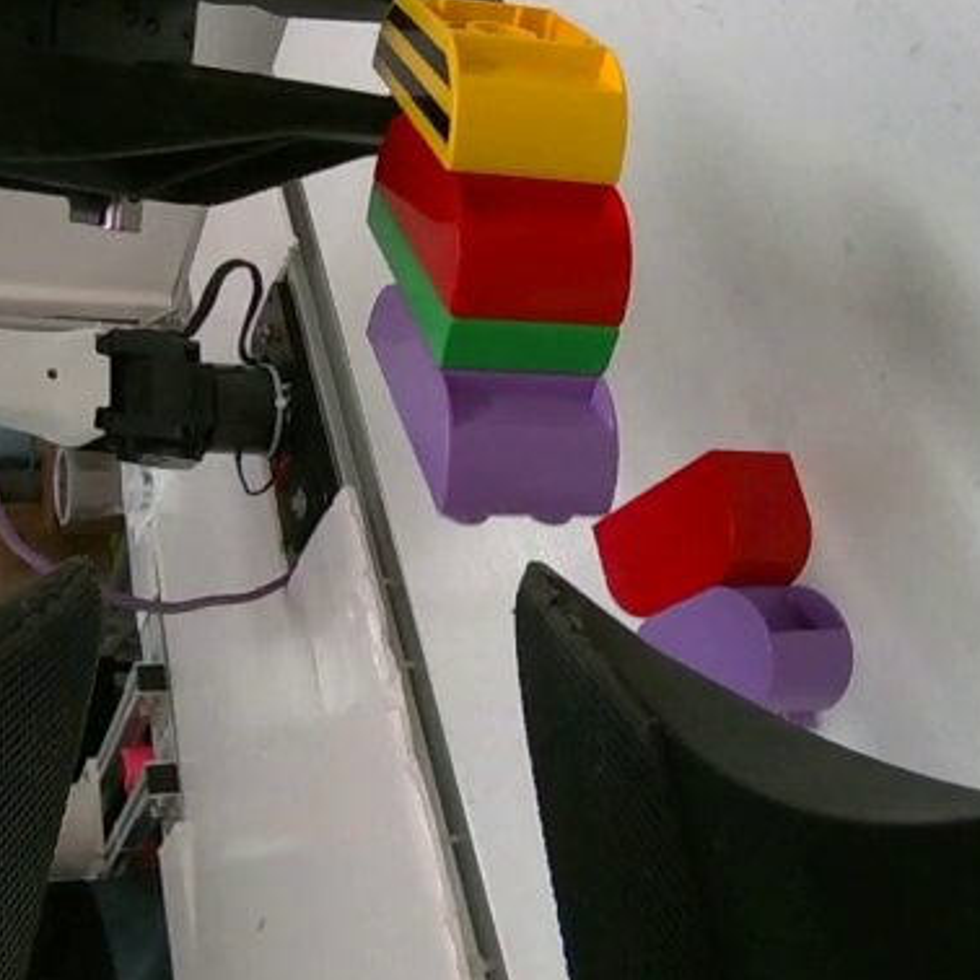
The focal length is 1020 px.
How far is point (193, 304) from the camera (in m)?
1.015
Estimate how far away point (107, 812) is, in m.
1.233
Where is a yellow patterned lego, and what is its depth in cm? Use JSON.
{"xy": [509, 89], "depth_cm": 16.7}
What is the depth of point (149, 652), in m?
1.144
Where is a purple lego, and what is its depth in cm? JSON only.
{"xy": [509, 444], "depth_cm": 17.0}
